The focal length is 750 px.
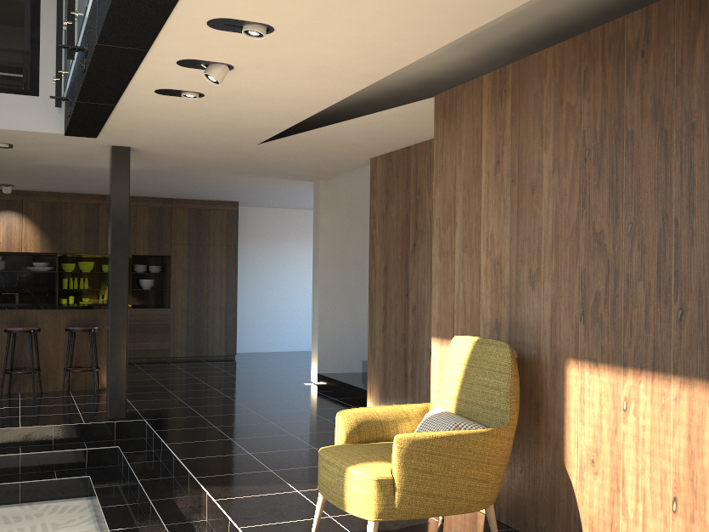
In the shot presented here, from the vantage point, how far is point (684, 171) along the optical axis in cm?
329

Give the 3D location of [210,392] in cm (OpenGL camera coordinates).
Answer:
(-176, -154, -913)

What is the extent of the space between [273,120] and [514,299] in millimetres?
2721

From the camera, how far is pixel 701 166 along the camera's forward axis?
321 centimetres

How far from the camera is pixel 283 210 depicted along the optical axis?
46.5 ft

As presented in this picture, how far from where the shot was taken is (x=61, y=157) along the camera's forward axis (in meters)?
8.17

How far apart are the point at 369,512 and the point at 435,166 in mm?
2498

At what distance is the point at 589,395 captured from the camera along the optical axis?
379cm

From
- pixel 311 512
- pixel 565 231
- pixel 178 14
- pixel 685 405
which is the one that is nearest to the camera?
pixel 685 405

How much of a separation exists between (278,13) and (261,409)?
5245 mm

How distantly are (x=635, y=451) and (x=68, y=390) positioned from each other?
23.9 ft

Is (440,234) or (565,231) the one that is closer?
(565,231)

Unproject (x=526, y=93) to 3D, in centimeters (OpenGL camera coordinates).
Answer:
(97, 97, -431)

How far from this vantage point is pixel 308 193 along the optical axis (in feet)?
37.7

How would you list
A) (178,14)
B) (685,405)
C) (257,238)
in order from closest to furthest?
(685,405), (178,14), (257,238)

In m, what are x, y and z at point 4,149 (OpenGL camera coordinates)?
(-3.62, 1.20, -7.69)

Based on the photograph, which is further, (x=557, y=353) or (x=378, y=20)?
(x=557, y=353)

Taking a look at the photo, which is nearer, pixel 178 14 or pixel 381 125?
pixel 178 14

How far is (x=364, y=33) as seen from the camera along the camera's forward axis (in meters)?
3.91

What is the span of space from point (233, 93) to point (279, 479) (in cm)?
272

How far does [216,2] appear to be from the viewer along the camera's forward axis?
347 cm

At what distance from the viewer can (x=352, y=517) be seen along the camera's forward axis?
4.49 m

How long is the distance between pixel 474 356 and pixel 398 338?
316 cm
